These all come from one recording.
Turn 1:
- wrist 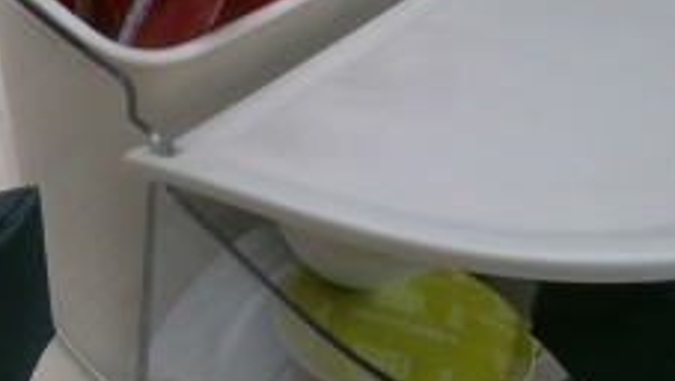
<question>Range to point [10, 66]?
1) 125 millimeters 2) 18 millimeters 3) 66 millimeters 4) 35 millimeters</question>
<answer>1</answer>
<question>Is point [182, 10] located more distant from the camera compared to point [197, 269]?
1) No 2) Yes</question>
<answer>1</answer>
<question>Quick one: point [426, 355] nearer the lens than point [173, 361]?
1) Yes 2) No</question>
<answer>1</answer>
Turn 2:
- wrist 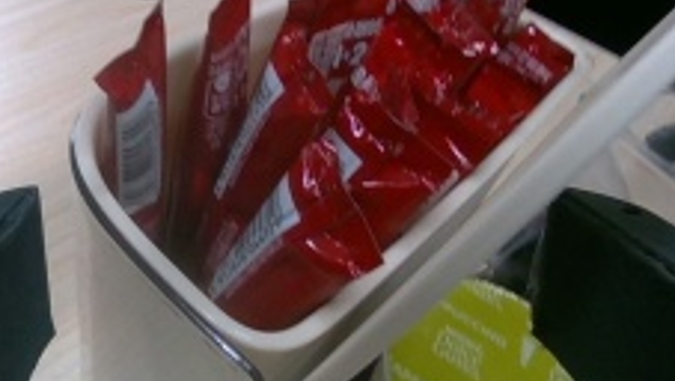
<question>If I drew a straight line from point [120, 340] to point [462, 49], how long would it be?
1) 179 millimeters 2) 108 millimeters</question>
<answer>2</answer>
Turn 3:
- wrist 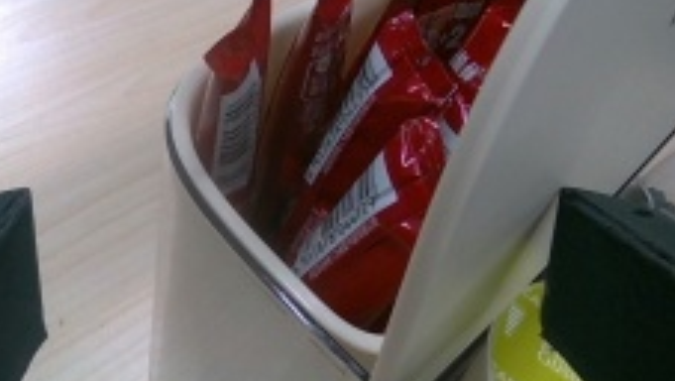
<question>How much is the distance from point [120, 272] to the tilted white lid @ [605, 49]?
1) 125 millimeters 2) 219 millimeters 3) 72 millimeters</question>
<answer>2</answer>
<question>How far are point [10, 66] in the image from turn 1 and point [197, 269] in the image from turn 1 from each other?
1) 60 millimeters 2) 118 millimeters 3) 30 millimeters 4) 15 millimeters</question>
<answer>1</answer>
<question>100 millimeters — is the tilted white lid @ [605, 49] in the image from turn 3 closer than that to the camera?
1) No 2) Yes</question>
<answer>2</answer>
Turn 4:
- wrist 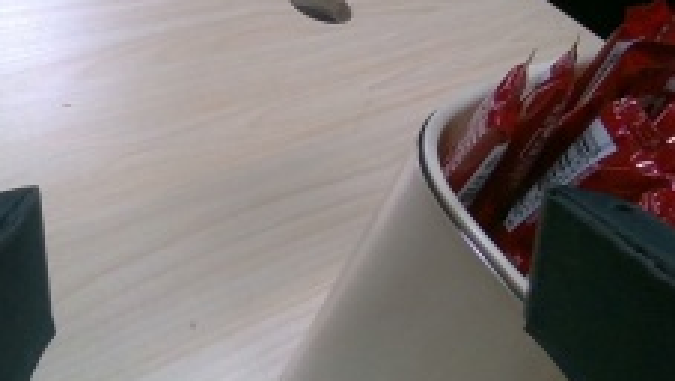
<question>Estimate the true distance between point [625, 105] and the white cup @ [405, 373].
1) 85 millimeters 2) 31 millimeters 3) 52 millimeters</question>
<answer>1</answer>
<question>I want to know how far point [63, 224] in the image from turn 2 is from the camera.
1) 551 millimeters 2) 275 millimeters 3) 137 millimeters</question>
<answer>2</answer>
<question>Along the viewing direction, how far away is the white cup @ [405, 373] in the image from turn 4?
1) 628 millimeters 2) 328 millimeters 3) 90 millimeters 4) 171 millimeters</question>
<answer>4</answer>
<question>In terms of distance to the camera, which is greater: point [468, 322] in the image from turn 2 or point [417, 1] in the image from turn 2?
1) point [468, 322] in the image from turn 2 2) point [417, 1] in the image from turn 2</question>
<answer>2</answer>
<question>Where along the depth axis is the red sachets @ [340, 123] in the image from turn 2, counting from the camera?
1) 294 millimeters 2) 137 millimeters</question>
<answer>2</answer>
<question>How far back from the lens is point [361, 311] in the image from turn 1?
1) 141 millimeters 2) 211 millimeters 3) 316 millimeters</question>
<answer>1</answer>
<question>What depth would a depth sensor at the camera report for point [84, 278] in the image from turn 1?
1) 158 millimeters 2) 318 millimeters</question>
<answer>1</answer>
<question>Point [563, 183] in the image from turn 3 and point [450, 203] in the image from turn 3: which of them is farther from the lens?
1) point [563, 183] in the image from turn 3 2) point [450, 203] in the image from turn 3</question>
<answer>1</answer>
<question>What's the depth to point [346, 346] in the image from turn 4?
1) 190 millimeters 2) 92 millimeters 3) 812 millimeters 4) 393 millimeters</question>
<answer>1</answer>
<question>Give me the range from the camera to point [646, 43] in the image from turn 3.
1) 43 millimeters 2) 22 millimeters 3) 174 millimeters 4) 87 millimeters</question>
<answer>4</answer>
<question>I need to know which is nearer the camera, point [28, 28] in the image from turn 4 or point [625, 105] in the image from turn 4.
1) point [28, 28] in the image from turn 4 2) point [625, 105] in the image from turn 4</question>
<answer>2</answer>
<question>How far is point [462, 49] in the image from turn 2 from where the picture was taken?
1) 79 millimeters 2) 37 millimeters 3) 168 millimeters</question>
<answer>3</answer>
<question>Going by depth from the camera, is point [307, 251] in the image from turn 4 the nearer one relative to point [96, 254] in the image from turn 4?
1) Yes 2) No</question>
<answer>2</answer>
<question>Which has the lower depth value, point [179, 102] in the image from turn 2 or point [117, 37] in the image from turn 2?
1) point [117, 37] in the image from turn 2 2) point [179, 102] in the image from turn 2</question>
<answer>2</answer>
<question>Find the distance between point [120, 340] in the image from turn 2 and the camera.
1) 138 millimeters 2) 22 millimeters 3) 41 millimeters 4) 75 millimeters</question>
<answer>1</answer>
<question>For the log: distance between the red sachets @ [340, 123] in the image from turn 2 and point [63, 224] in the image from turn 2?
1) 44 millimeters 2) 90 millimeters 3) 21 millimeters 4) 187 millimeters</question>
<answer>4</answer>
